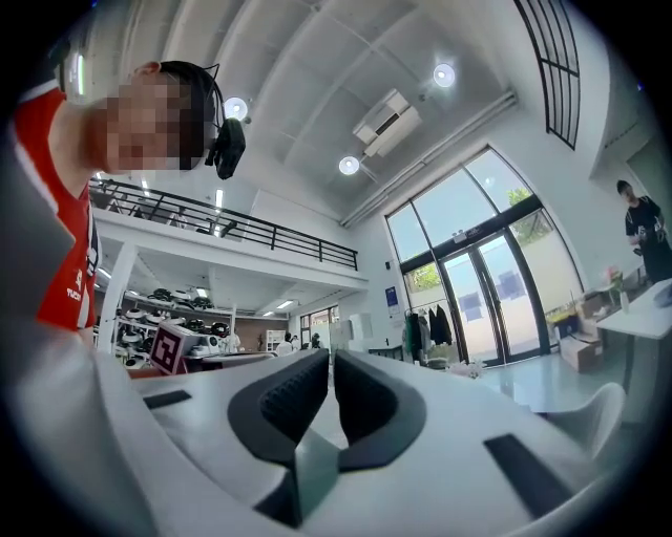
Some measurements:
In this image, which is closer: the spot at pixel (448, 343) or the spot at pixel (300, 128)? spot at pixel (448, 343)
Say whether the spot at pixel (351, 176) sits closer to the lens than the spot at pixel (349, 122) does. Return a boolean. False
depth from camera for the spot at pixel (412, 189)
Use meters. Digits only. 3.39
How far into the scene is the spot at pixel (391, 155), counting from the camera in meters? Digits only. 3.63
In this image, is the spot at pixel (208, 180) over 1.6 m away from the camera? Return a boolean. True
